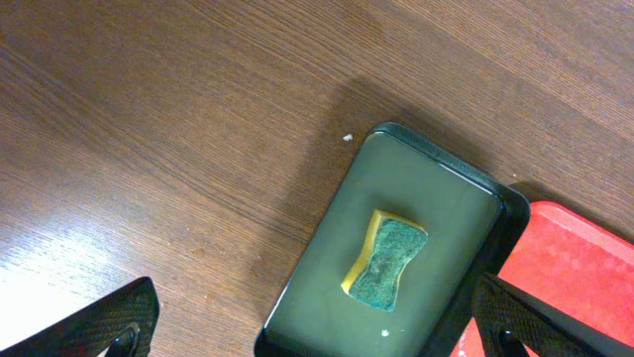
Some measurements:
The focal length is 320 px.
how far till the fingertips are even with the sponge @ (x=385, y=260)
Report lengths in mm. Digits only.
186
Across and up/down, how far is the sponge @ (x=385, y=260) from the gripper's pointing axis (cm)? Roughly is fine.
7 to the right / 14 down
